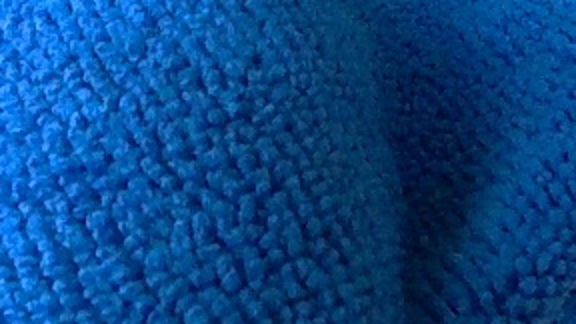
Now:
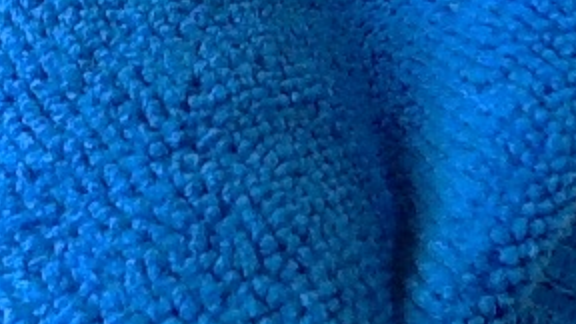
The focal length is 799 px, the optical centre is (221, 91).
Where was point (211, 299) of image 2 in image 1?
moved
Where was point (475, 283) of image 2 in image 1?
moved
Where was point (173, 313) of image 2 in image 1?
moved
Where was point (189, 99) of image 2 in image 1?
moved
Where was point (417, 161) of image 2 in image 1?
moved
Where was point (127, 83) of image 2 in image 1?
moved
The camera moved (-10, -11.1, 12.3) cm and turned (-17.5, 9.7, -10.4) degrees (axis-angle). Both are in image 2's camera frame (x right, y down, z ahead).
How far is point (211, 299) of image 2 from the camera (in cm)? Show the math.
Match in image 1: it moved, so can't triangulate
Depth ≈ 6.1 cm
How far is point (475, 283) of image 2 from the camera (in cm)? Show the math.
Match in image 1: it moved, so can't triangulate
Depth ≈ 6.7 cm
